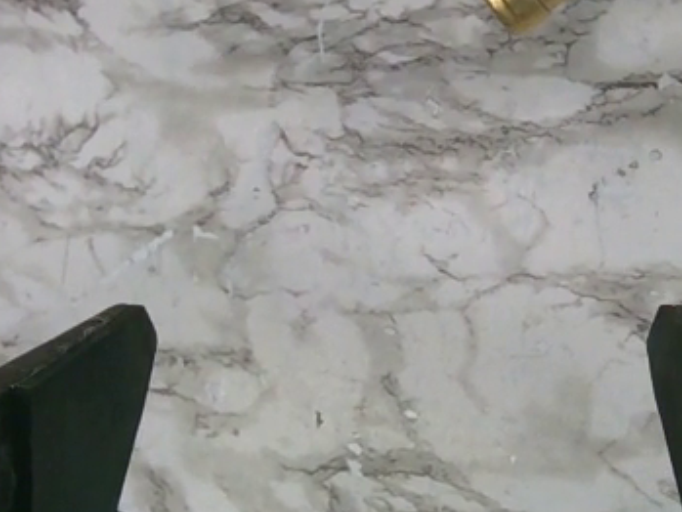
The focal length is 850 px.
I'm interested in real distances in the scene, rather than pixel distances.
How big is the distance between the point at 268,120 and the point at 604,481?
27.0 centimetres

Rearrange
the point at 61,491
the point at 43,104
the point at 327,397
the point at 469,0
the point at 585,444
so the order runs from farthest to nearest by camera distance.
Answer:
1. the point at 43,104
2. the point at 327,397
3. the point at 469,0
4. the point at 585,444
5. the point at 61,491

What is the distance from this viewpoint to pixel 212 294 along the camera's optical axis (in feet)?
1.671

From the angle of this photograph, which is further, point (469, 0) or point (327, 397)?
point (327, 397)

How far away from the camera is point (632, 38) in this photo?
413 millimetres

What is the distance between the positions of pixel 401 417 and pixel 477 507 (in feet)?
0.201

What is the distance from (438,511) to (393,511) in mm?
25

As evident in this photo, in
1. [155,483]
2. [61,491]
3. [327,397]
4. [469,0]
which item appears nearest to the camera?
[61,491]

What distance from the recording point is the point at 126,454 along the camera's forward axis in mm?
144

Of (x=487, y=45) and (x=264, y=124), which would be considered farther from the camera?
(x=264, y=124)

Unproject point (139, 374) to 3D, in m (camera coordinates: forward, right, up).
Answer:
(0.151, -0.034, -0.020)

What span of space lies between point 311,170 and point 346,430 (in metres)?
0.146

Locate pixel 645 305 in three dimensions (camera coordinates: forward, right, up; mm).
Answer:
(409, 152, -25)

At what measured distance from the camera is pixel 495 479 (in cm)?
43.9

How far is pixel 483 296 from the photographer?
1.454 feet

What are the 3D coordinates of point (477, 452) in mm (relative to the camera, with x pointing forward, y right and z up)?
(443, 72, -102)

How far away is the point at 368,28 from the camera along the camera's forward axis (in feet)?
1.549

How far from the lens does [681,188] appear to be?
1.322 feet

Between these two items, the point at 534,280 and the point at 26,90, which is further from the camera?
the point at 26,90

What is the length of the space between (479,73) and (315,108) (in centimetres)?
9.7

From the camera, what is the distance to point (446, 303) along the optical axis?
45.1cm

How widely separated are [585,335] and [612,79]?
131 mm

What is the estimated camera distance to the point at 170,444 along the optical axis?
518 millimetres
